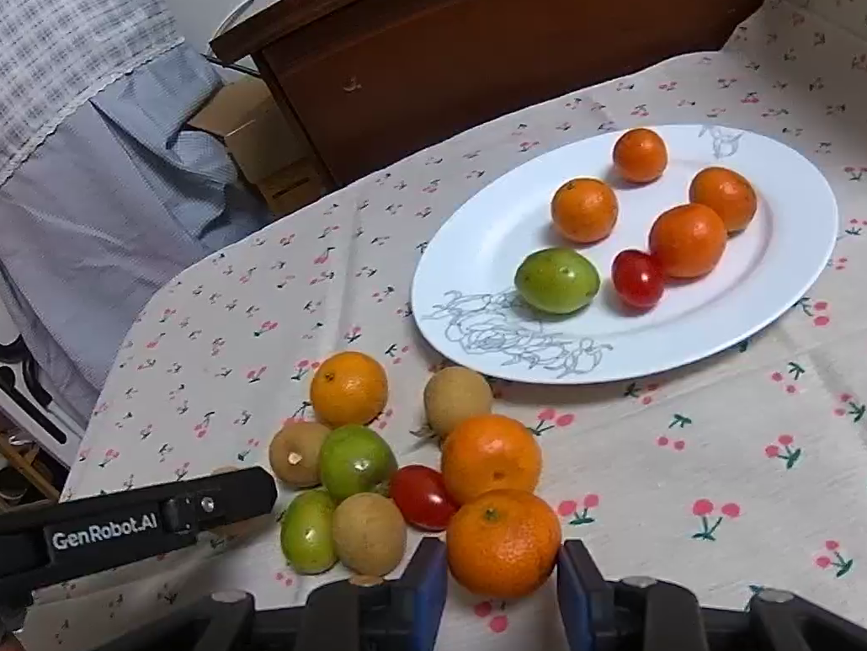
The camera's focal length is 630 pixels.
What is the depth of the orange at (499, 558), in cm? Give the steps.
Physical size: about 2.6 cm
Edges: (492, 596), (512, 490)
Size in the image = sqrt((512 - 492)^2 + (596 - 490)^2) = 108 px
Distance = focal length * physical size / size in the image = 630 * 2.6 / 108 = 15.2 cm
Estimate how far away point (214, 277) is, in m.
0.456
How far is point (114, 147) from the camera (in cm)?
55.5
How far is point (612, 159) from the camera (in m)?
0.315
